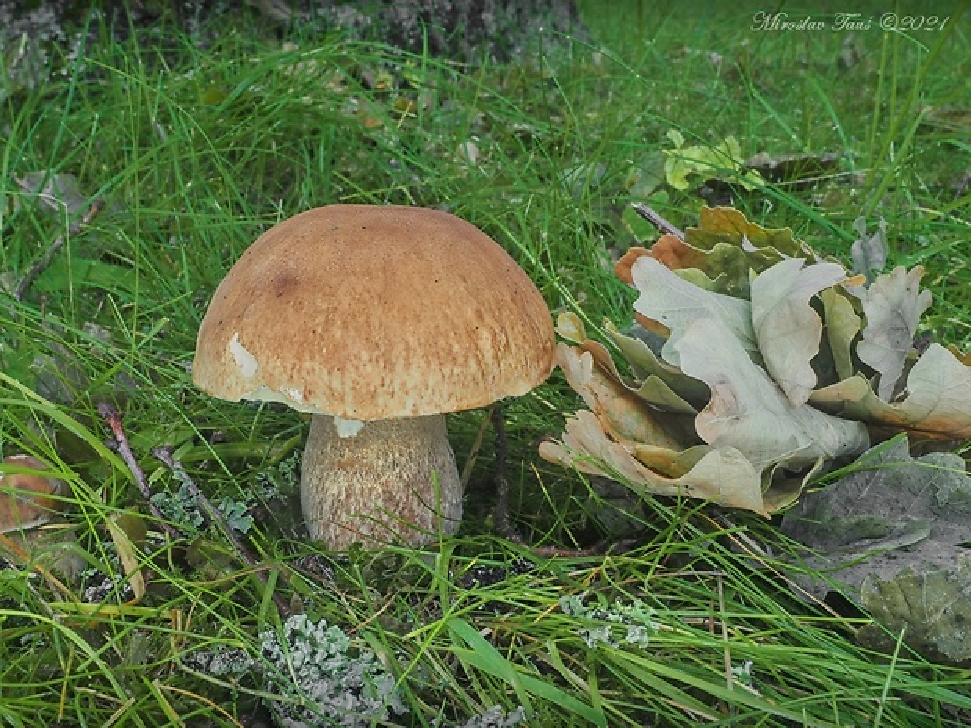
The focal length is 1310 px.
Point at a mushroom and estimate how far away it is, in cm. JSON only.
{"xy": [375, 356], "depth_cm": 39.1}
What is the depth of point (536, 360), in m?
0.419
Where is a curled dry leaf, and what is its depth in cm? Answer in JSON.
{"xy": [891, 324], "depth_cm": 42.0}
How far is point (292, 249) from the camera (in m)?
0.410
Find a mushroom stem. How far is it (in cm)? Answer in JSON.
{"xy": [381, 482], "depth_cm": 44.9}
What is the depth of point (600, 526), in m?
0.446
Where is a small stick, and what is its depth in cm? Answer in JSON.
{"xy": [218, 518], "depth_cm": 43.0}
